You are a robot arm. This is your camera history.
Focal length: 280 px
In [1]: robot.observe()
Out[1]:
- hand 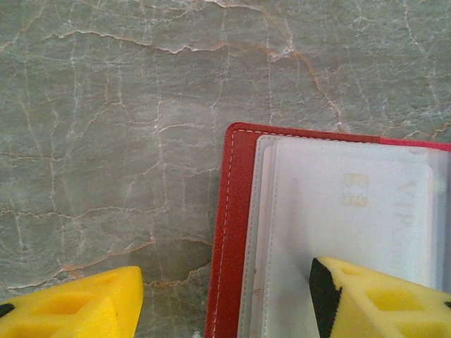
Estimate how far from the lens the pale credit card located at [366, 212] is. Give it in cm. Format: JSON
{"value_cm": 9.7}
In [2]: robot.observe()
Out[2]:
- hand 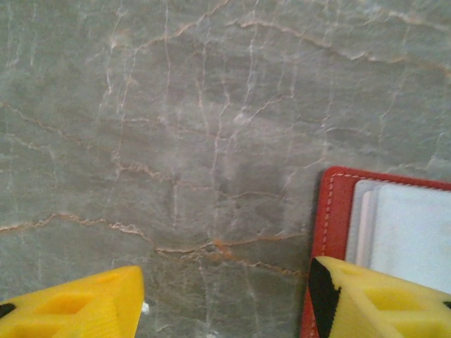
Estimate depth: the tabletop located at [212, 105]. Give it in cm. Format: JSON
{"value_cm": 12.2}
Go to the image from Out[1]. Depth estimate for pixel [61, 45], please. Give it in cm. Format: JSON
{"value_cm": 11.7}
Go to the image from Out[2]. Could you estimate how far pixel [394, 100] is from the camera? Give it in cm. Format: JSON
{"value_cm": 11.5}
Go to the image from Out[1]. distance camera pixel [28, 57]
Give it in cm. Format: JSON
{"value_cm": 11.7}
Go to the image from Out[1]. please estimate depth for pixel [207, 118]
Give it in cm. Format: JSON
{"value_cm": 11.1}
